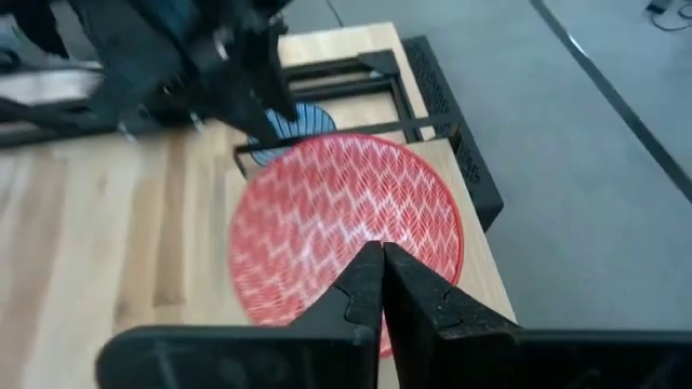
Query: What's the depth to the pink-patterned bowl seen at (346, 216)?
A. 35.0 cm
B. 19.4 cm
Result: B
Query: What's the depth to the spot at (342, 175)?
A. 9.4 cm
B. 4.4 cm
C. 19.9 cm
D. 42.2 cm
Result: C
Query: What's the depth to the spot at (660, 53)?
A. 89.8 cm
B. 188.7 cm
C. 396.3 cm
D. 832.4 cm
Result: B
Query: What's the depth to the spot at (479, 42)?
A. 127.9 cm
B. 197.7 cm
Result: B
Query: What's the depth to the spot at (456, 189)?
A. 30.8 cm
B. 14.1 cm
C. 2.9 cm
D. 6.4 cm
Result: A
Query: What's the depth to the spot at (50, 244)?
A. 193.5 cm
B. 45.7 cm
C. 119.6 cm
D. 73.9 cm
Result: B
